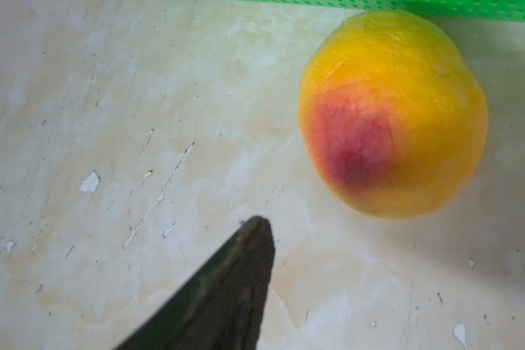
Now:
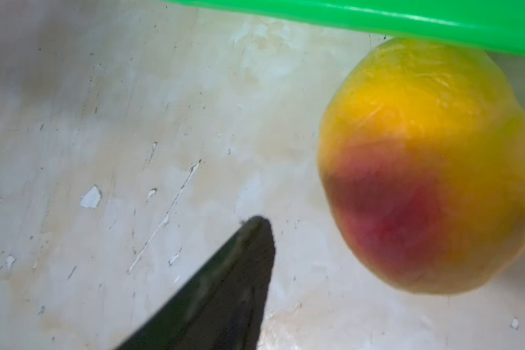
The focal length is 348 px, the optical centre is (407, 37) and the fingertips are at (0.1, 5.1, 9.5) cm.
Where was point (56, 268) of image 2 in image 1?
[54, 248]
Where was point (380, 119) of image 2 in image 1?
[345, 67]
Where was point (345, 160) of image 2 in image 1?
[318, 103]
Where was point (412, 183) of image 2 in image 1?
[372, 114]
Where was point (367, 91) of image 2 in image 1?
[336, 48]
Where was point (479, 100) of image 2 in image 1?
[425, 52]
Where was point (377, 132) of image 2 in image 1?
[343, 78]
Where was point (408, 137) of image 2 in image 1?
[367, 78]
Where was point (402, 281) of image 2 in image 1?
[364, 198]
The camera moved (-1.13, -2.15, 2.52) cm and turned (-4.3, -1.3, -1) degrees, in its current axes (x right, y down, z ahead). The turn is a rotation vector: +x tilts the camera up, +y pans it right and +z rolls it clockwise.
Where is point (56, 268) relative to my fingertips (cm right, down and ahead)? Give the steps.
In image 1: (54, 248)
Lens distortion: small
With the camera's turn undone = (54, 248) rotated by (4.3, 1.3, 1) degrees = (80, 204)
Disparity in y = 204 - 268 = -64 px
Pixels from centre = 204 - 37 = 167 px
Depth = (focal length × move down - pixels from centre × move ahead) / disparity = (348 × (-2.15) - 167 × 2.52) / (-64) = (-748.2 - 420.84) / (-64) = -1169.04 / (-64) = 18.3 cm
Right of the camera ≈ -18.5 cm
Down from the camera ≈ 11.4 cm
Offset = (right, down, depth) - fingertips = (-18.5, 11.4, 18.3) - (0.1, 5.1, 9.5) = (-18.6, 6.3, 8.8) cm
Between the fingers? no
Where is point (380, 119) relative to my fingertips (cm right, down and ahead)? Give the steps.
In image 1: (345, 67)
Lens distortion: small
With the camera's turn undone = (345, 67) rotated by (4.3, 1.3, 1) degrees = (353, 40)
Disparity in y = 40 - 119 = -79 px
Pixels from centre = 40 - 37 = 3 px
Depth = (focal length × move down - pixels from centre × move ahead) / disparity = (348 × (-2.15) - 3 × 2.52) / (-79) = (-748.2 - 7.56) / (-79) = -755.76 / (-79) = 9.6 cm
Right of the camera ≈ -0.7 cm
Down from the camera ≈ 2.1 cm
Offset = (right, down, depth) - fingertips = (-0.7, 2.1, 9.6) - (0.1, 5.1, 9.5) = (-0.8, -3.0, 0.1) cm
Between the fingers? no
